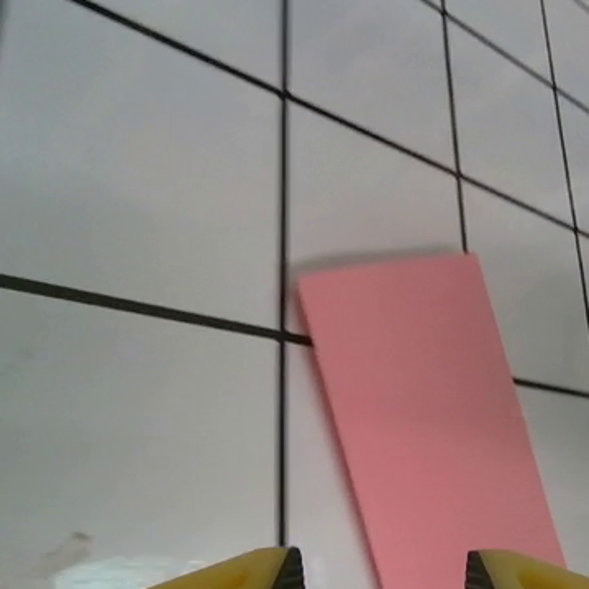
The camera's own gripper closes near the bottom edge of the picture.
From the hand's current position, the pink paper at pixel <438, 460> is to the right.
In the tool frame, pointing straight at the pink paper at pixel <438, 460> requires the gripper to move down.
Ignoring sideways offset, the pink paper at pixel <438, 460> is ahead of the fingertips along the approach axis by 5.6 in.
